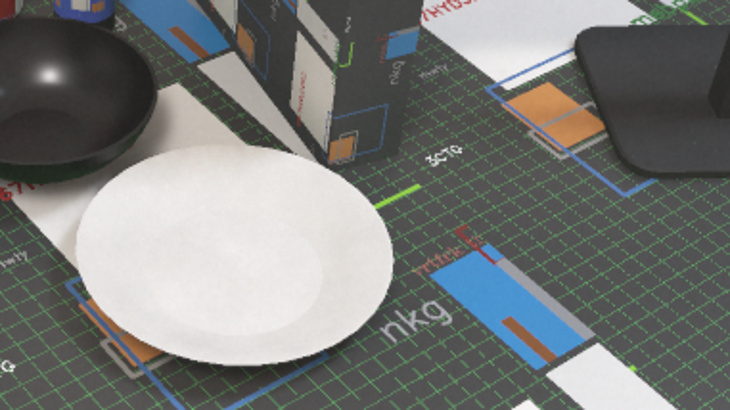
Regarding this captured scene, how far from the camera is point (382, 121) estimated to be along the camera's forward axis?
3.489 feet

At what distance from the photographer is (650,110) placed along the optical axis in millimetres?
1148

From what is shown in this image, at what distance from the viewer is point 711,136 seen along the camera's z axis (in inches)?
44.59

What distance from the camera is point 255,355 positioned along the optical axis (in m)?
0.916

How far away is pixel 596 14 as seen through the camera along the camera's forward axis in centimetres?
124.9

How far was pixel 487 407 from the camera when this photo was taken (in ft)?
3.059

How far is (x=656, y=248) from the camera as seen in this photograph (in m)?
1.054
